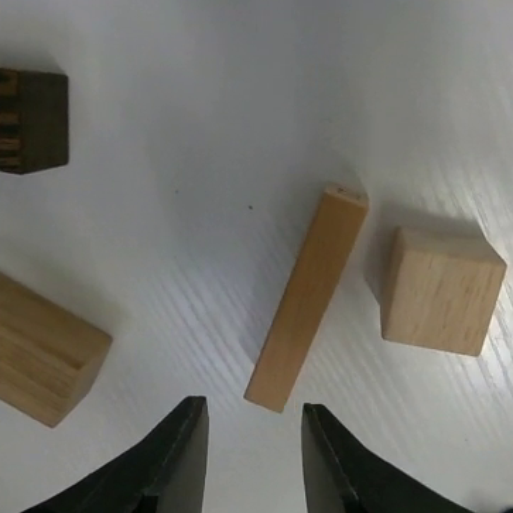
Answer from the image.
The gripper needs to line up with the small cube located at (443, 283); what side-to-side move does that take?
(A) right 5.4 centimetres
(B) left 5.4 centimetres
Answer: (A) right 5.4 centimetres
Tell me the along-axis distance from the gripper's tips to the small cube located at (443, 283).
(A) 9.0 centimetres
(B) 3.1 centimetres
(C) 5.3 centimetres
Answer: (B) 3.1 centimetres
